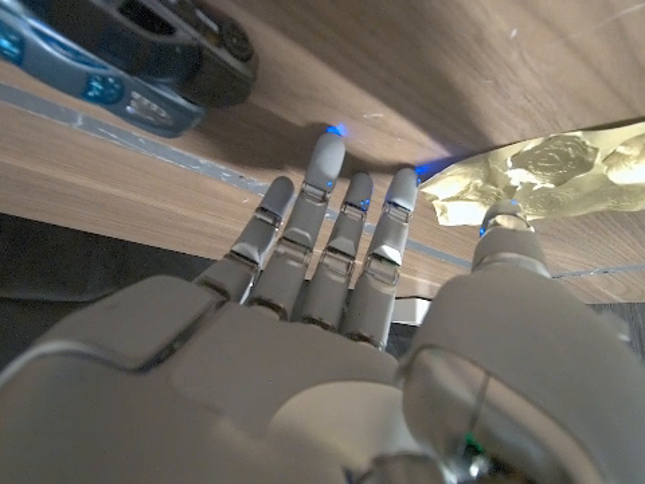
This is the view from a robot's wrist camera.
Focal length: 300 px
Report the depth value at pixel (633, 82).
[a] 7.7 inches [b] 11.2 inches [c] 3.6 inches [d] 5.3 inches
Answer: c
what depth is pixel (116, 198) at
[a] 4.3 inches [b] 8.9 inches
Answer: b
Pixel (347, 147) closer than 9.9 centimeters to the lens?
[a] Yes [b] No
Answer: b
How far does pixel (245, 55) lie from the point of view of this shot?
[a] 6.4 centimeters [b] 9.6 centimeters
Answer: b
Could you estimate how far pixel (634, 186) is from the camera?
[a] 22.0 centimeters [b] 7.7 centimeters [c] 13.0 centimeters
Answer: c
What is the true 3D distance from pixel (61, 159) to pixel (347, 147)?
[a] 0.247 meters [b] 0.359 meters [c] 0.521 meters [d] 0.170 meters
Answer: d
